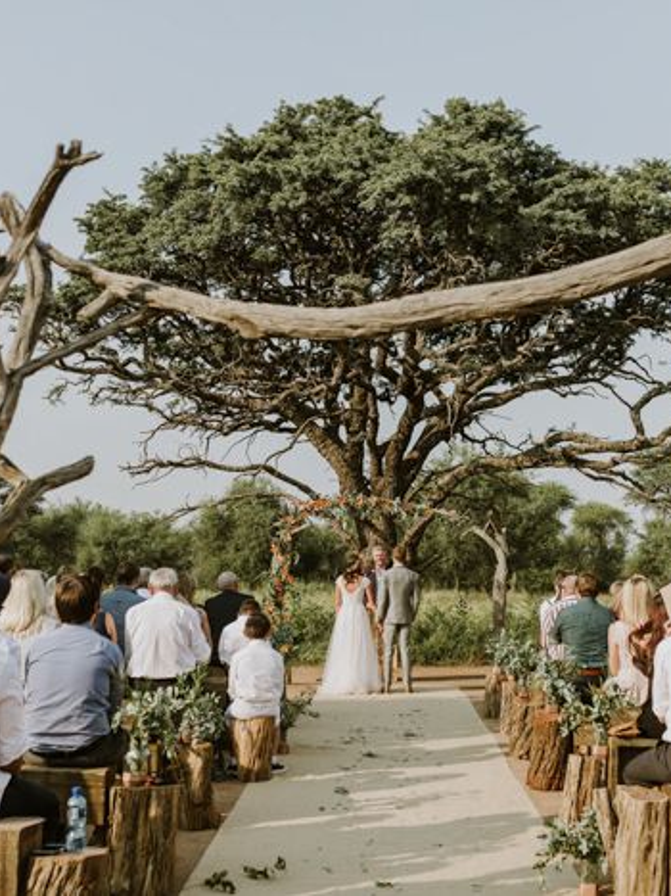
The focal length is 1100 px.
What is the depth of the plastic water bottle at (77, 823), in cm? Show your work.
Edges: (76, 785), (75, 852)
Real size: about 34.9 cm
Size in pixels = sqrt((76 - 75)^2 + (852 - 785)^2) = 67 px
Depth = focal length * real size / size in pixels = 1100 * 34.9 / 67 = 573.0 cm
